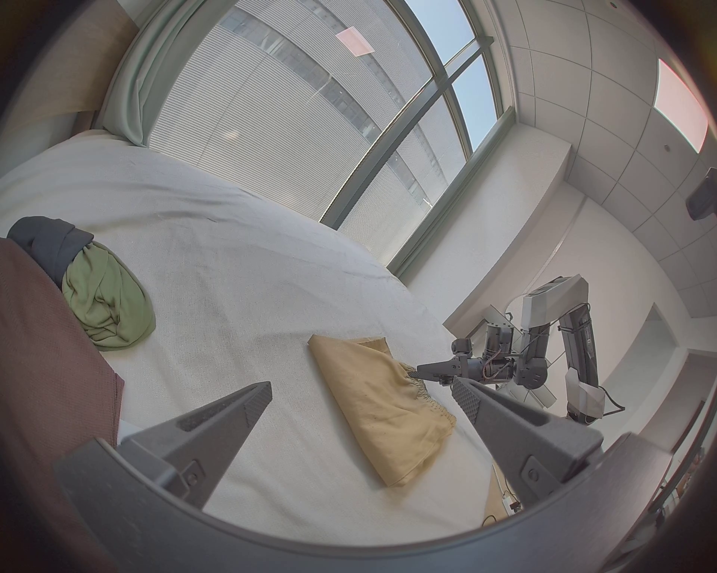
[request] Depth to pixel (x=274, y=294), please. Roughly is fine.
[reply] ~0.36 m
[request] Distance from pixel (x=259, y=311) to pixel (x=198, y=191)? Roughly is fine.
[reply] ~0.53 m
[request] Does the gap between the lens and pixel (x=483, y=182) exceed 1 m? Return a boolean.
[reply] true
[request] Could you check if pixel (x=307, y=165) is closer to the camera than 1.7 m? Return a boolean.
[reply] true
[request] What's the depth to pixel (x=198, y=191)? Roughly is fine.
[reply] ~0.48 m
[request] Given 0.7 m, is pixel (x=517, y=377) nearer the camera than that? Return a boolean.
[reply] true
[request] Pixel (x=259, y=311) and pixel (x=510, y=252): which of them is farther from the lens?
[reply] pixel (x=510, y=252)
